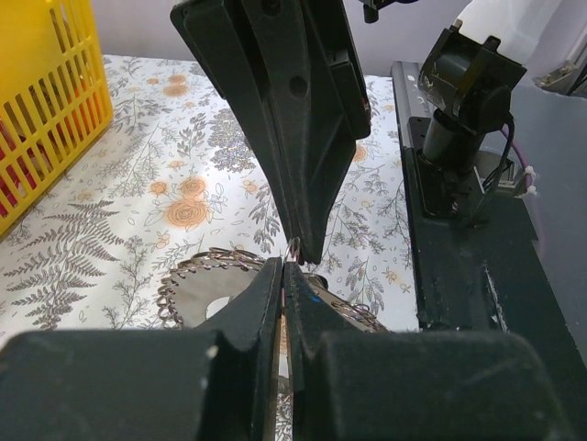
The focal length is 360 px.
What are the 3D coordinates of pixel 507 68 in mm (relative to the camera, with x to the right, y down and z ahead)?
(203, -143, 327)

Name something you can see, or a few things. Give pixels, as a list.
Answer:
- keyring [207, 277]

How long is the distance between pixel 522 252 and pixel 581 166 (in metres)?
0.20

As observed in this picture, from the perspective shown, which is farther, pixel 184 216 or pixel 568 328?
pixel 184 216

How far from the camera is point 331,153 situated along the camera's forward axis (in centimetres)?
19.2

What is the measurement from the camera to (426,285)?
1.073 ft

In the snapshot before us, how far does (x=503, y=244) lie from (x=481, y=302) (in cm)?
8.2

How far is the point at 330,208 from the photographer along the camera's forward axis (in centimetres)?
19.2

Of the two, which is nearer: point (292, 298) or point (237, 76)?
point (292, 298)

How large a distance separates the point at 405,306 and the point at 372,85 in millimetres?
412

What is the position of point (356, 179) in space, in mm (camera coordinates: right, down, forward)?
(83, -52, 426)

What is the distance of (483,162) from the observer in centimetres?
44.4

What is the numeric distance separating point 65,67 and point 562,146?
0.62m

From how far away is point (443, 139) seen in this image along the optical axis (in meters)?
0.40

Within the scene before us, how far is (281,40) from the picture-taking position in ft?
0.48

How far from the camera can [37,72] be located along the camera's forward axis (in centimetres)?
34.6

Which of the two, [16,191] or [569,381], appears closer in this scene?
[569,381]

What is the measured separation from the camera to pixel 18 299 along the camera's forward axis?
0.31m
